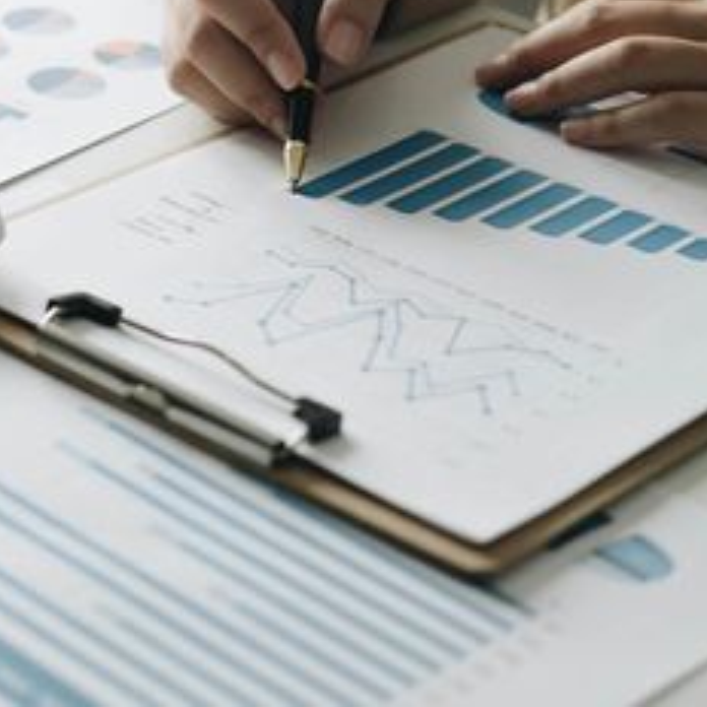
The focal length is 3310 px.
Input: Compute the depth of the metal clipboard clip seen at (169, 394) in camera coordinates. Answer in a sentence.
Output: It's 0.949 m away.
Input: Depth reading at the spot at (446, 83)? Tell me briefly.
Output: Depth: 1.160 m.
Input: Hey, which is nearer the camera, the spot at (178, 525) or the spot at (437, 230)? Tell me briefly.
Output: Going with the spot at (178, 525).
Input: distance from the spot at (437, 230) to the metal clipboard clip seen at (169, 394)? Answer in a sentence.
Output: I get 0.138 m.
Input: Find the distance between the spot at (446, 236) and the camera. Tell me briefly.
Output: Around 1.042 m.
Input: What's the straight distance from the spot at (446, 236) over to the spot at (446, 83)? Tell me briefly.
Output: Somewhere around 0.130 m.
